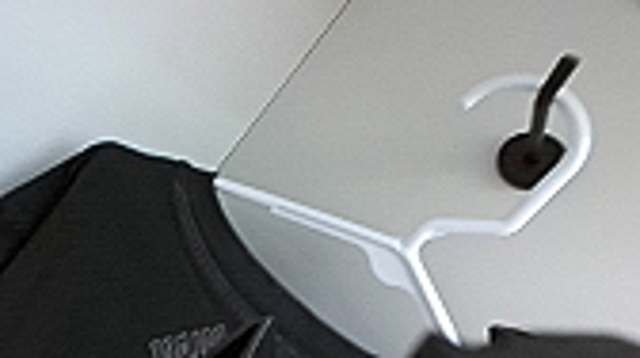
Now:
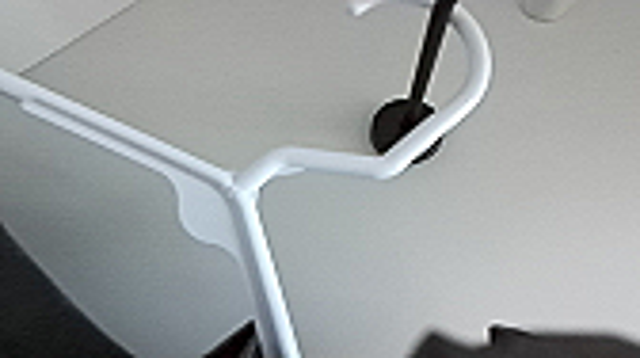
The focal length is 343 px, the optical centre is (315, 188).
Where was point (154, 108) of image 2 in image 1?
[317, 170]
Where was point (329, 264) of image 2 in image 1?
[476, 279]
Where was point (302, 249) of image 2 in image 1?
[452, 268]
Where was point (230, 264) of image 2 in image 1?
[398, 283]
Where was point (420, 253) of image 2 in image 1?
[557, 265]
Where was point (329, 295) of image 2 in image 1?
[480, 303]
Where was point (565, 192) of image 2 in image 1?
out of view
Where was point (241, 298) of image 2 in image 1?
[412, 308]
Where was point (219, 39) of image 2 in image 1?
[351, 104]
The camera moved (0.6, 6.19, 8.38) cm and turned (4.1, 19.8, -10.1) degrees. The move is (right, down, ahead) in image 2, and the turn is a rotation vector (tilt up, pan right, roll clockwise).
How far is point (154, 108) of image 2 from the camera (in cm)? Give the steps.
In image 1: (317, 170)
Lens distortion: small
Corrected for the turn = (317, 170) rotated by (-4.1, -19.8, 10.1) degrees = (196, 184)
Shift in y = 184 - 108 = 76 px
Pixels from centre = 184 - 188 = -4 px
Depth = (focal length × move down - pixels from centre × move ahead) / shift = (343 × 6.19 - (-4) × 8.38) / 76 = (2123.17 - (-33.52)) / 76 = 2156.69 / 76 = 28.4 cm
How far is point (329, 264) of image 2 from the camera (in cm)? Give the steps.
In image 1: (476, 279)
Lens distortion: small
Corrected for the turn = (476, 279) rotated by (-4.1, -19.8, 10.1) degrees = (331, 312)
Shift in y = 312 - 264 = 48 px
Pixels from centre = 312 - 188 = 124 px
Depth = (focal length × move down - pixels from centre × move ahead) / shift = (343 × 6.19 - 124 × 8.38) / 48 = (2123.17 - 1039.12) / 48 = 1084.05 / 48 = 22.6 cm
